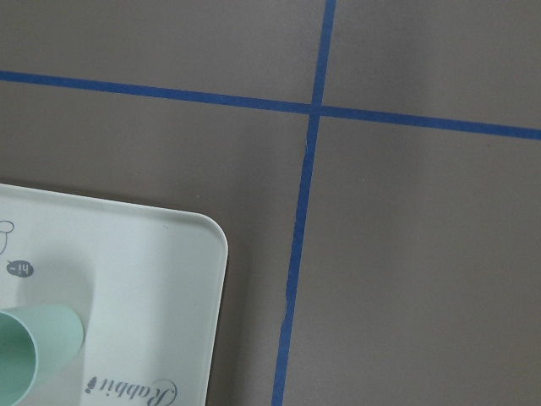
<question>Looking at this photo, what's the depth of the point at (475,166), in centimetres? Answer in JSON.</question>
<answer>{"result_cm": 36.6}</answer>
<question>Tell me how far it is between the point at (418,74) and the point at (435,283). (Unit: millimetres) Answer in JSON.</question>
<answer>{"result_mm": 199}</answer>
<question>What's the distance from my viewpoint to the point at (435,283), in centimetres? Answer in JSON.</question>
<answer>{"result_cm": 36.7}</answer>
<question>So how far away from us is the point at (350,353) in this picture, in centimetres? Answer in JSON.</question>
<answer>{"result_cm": 37.3}</answer>
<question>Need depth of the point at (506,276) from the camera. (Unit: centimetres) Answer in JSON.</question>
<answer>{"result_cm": 36.0}</answer>
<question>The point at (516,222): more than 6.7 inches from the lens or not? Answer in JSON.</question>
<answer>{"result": true}</answer>
